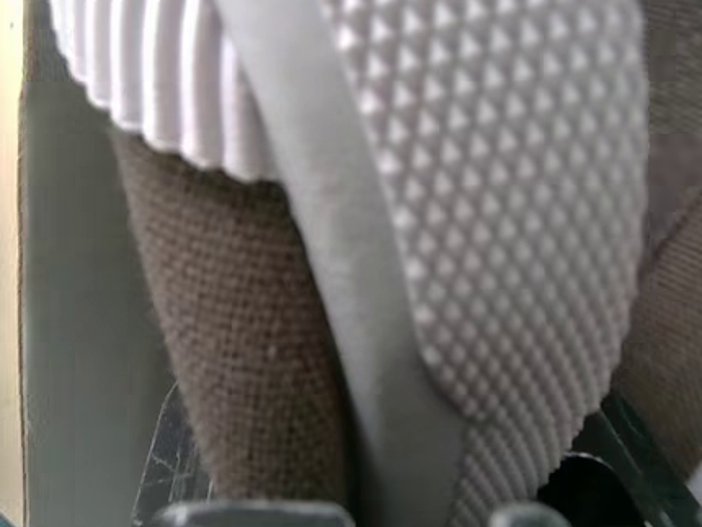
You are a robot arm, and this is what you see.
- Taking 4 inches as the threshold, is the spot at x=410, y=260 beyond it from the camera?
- no
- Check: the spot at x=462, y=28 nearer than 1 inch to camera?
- no
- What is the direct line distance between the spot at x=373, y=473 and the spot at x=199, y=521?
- Going straight from the spot at x=373, y=473 to the spot at x=199, y=521 covers 0.6 inches.
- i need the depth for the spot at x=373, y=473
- In camera coordinates, the spot at x=373, y=473 has a depth of 2.4 inches.
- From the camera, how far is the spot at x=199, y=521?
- The spot at x=199, y=521 is at a depth of 2.2 inches.
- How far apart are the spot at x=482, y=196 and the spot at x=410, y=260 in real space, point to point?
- The spot at x=410, y=260 lies at a distance from the spot at x=482, y=196 of about 0.4 inches.
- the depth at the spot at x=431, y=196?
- The camera is separated from the spot at x=431, y=196 by 2.4 inches.
